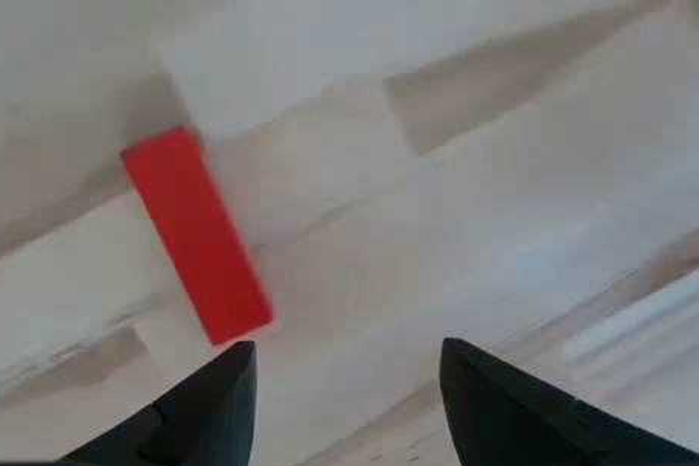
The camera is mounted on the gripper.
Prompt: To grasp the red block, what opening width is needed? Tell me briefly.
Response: The real-world width of the red block is close to 0.025 metres.

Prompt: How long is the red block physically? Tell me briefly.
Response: In real life, the red block is about 0.075 metres long.

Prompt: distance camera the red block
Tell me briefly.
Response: The distance from the camera to the red block is 0.173 metres.

